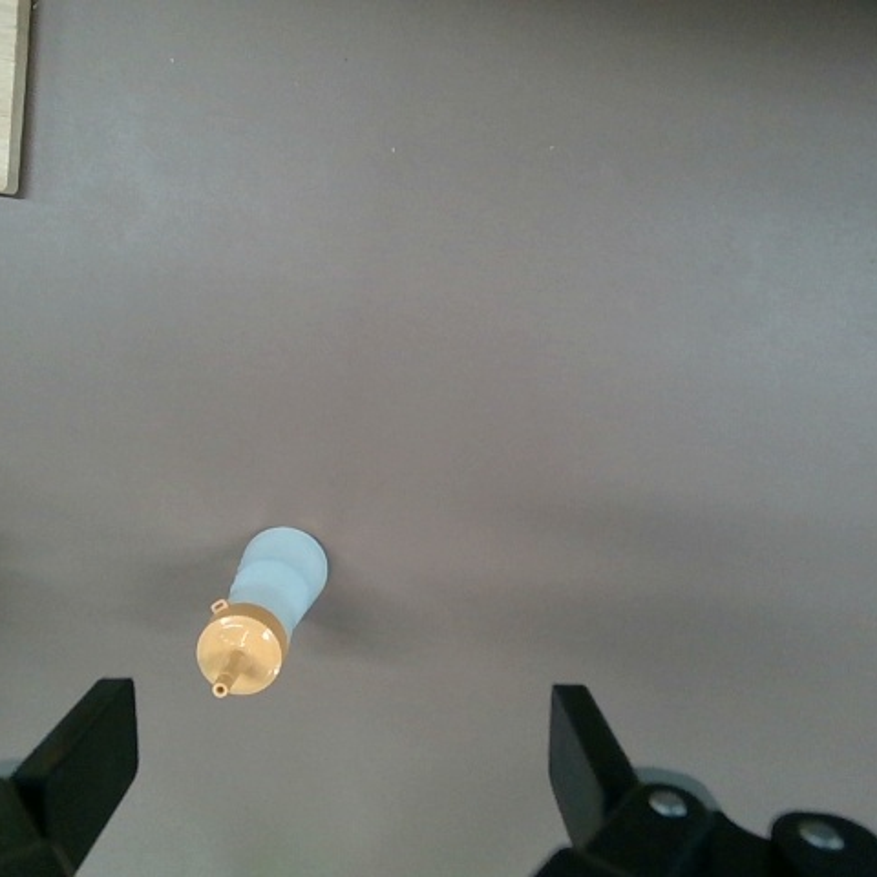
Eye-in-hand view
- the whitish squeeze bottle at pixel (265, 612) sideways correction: 7 centimeters left.
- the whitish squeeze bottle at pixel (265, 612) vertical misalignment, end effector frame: 8 centimeters down.
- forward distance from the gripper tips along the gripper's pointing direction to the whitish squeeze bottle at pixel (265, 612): 27 centimeters.
